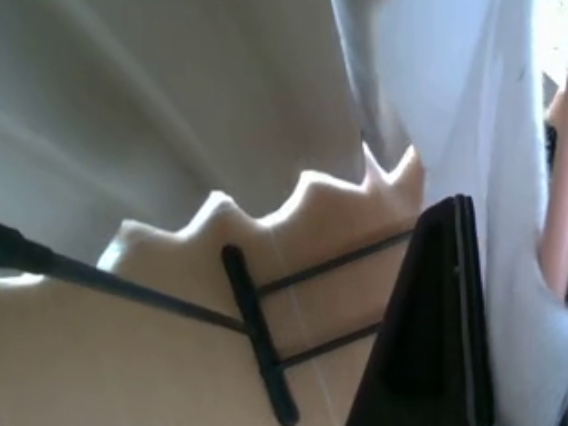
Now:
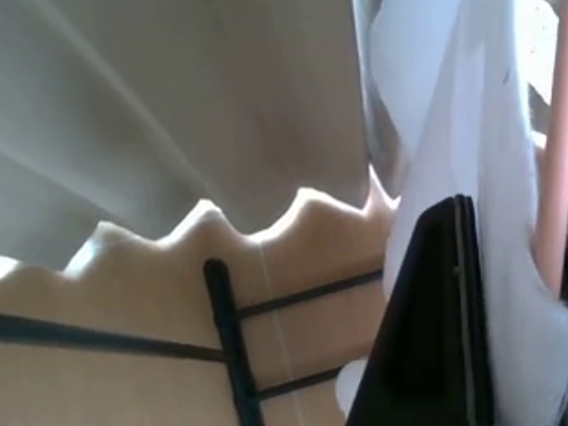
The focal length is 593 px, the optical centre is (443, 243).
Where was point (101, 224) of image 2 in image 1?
[124, 223]
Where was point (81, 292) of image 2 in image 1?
[113, 286]
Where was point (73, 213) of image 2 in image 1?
[99, 213]
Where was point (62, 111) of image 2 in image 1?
[88, 106]
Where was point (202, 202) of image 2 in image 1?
[215, 194]
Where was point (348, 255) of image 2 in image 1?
[353, 230]
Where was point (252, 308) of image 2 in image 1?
[269, 286]
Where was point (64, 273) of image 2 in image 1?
[97, 268]
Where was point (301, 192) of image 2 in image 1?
[304, 174]
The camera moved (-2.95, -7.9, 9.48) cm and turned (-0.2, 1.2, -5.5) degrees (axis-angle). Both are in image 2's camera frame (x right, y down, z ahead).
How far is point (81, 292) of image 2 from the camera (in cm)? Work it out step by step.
Match in image 1: (113, 286)
Lens distortion: small
Without the rotation = (113, 286) rotated by (0.2, -1.2, 5.5) degrees = (94, 252)
Parallax in y = 252 - 292 = -40 px
Pixels from centre = 252 - 243 = 9 px
Depth = (focal length * move down - pixels from centre * move ahead) / parallax = (593 * (-7.9) - 9 * 9.48) / (-40) = (-4684.7 - 85.32) / (-40) = -4770.02 / (-40) = 119.3 cm
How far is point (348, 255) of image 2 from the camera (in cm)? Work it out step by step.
Match in image 1: (353, 230)
Lens distortion: small
Without the rotation = (353, 230) rotated by (0.2, -1.2, 5.5) degrees = (342, 219)
Parallax in y = 219 - 255 = -36 px
Pixels from centre = 219 - 243 = -24 px
Depth = (focal length * move down - pixels from centre * move ahead) / parallax = (593 * (-7.9) - (-24) * 9.48) / (-36) = (-4684.7 - (-227.52)) / (-36) = -4457.18 / (-36) = 123.8 cm
